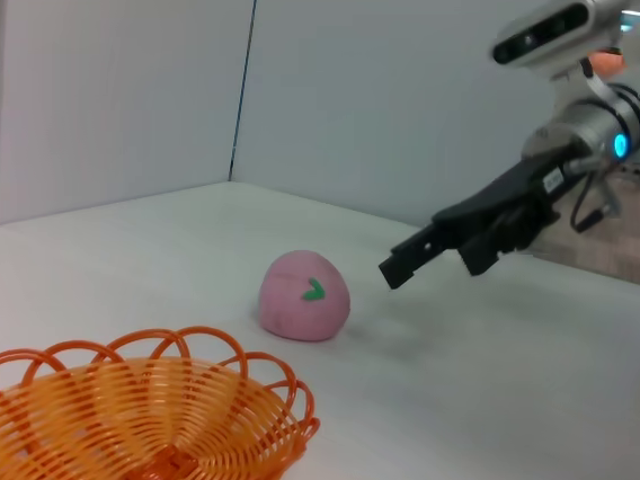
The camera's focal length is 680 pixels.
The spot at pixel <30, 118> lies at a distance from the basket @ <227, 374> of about 33.6 cm.
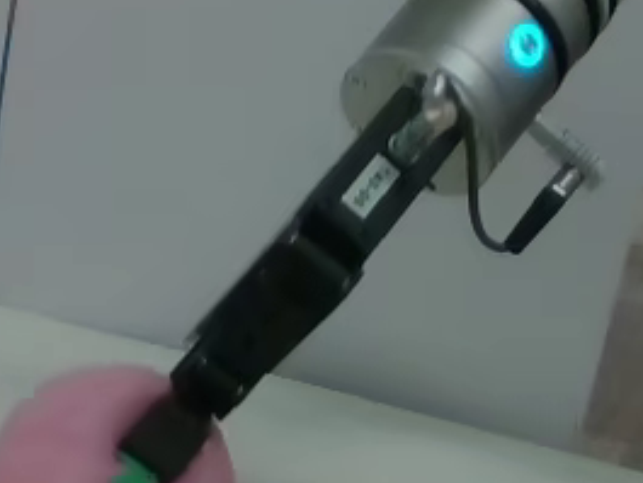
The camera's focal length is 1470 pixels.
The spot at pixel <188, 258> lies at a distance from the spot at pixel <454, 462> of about 20.5 cm.
